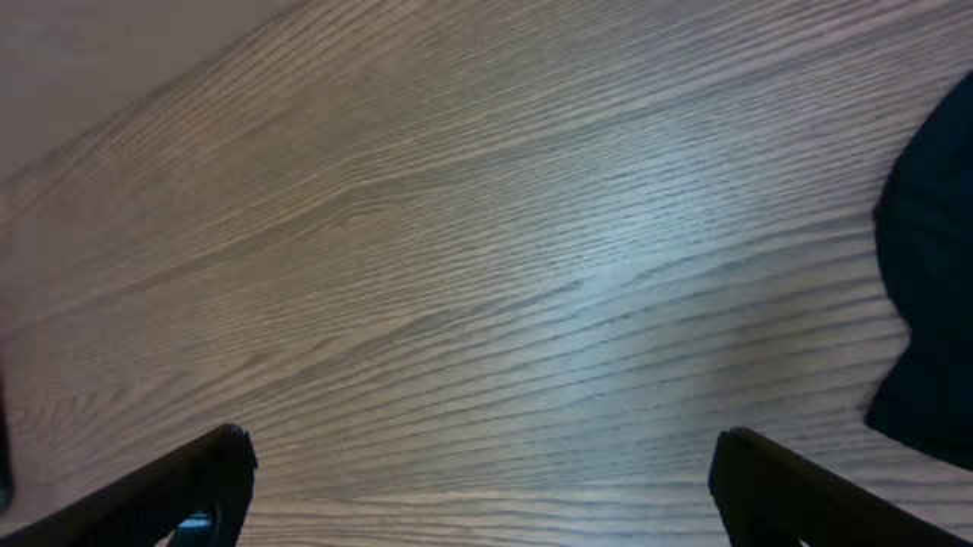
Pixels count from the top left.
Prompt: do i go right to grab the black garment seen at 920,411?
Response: Yep

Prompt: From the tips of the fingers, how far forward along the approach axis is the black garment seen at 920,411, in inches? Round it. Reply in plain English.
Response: In the pointing direction, the distance still to close between the jaws and the black garment seen at 920,411 is 4 inches.

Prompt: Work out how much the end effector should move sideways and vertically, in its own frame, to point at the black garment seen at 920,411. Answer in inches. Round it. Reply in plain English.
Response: The alignment correction needed for the black garment seen at 920,411 in the tool frame is 8 inches to the right and 3 inches down.

